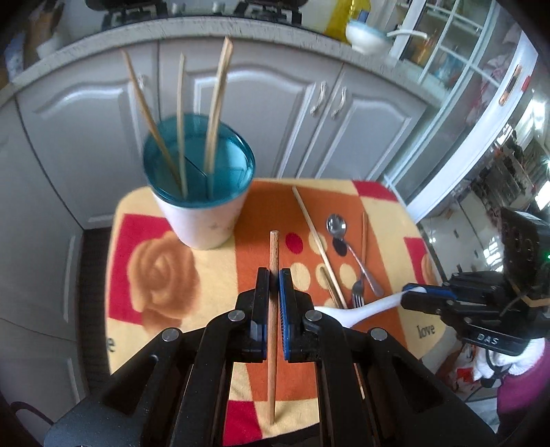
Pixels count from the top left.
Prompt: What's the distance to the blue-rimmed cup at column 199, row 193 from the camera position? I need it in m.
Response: Close to 0.253 m.

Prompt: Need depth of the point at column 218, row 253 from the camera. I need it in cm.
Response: Depth: 28.4 cm.

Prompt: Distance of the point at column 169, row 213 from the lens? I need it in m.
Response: Looks like 0.196 m.

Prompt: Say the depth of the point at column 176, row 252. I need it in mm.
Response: The depth is 269 mm.

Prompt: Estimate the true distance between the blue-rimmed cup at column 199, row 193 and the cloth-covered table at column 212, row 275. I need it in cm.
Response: That's roughly 10.7 cm.

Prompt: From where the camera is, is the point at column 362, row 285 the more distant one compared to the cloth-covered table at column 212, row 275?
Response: yes

